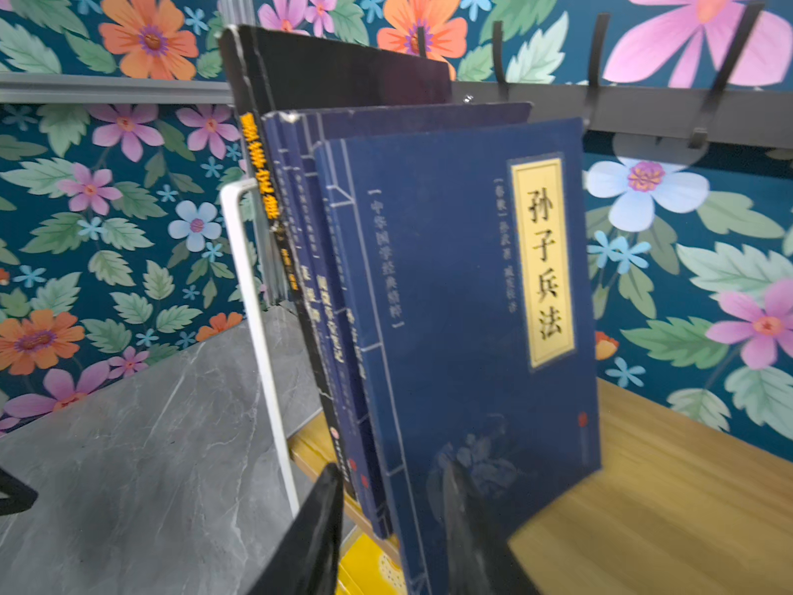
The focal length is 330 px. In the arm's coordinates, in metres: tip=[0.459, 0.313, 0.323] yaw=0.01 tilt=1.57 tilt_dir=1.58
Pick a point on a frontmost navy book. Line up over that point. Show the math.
Frontmost navy book: pixel (458, 309)
Where the gripper would land: below the picture
Gap right in the picture: about 0.031 m
Gap up in the picture: about 0.062 m
Picture right, in the arm's axes = (cos(yaw), sin(yaw)) = (cos(0.01), sin(0.01)) = (1.000, 0.010)
Picture up, in the arm's axes = (-sin(yaw), cos(yaw)) = (-0.010, 1.000)
Move = gap right * picture right + gap up * picture up = 0.031 * (1.000, 0.010) + 0.062 * (-0.010, 1.000) = (0.030, 0.062) m
New position = tip + move = (0.459, 0.313) + (0.030, 0.062) = (0.489, 0.375) m
Length of the move = sqrt(0.030^2 + 0.062^2) = 0.069 m
Lined up to begin with (within 0.02 m)? 0.069 >= 0.02, so no
